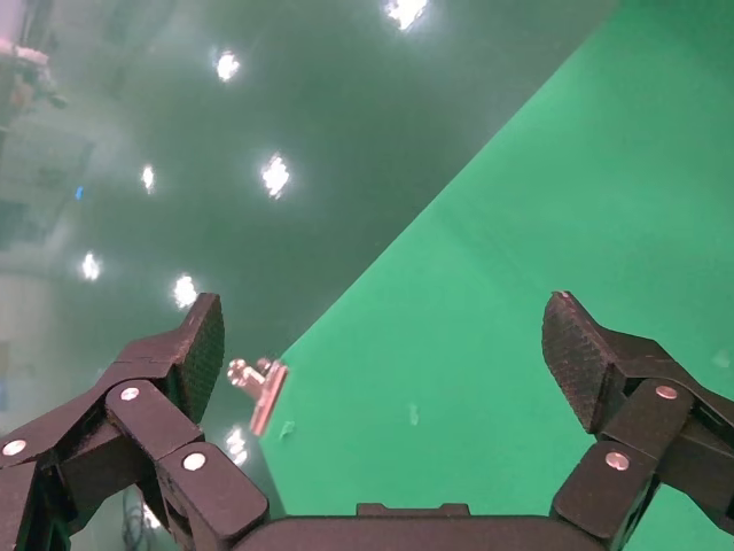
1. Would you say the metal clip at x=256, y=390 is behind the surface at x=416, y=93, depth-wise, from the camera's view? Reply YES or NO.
YES.
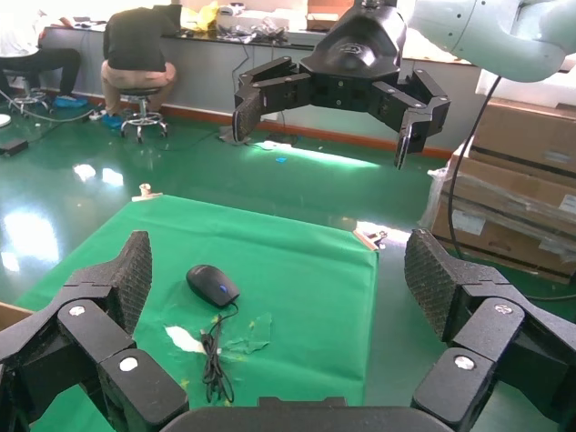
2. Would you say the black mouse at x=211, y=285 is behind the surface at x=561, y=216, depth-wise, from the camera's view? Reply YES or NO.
NO.
